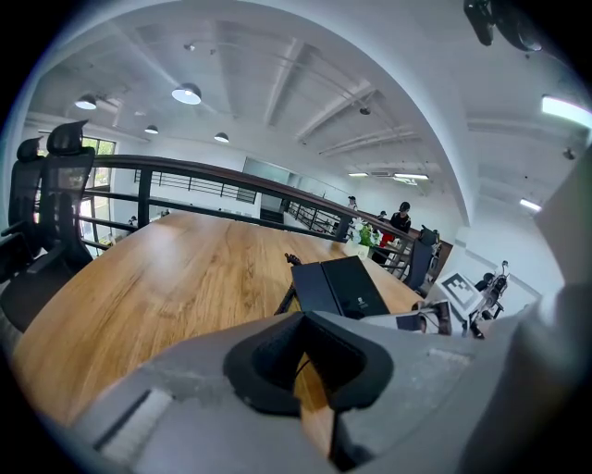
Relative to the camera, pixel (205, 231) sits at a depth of forty-four centimetres.
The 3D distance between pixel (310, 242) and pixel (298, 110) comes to four hundred seventy-eight centimetres.
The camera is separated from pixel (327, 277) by twenty-two centimetres.
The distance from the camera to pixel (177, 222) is forty-two centimetres.
